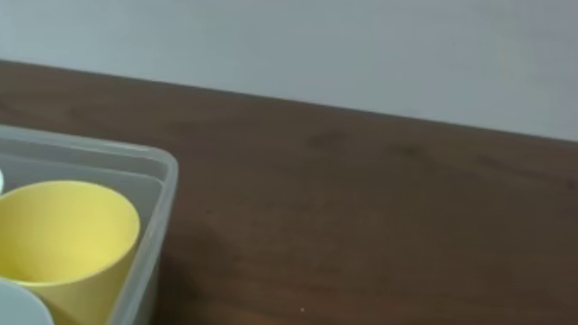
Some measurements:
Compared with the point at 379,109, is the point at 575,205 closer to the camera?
Yes
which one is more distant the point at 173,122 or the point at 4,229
The point at 173,122 is farther.
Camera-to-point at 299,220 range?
0.423 metres, roughly.
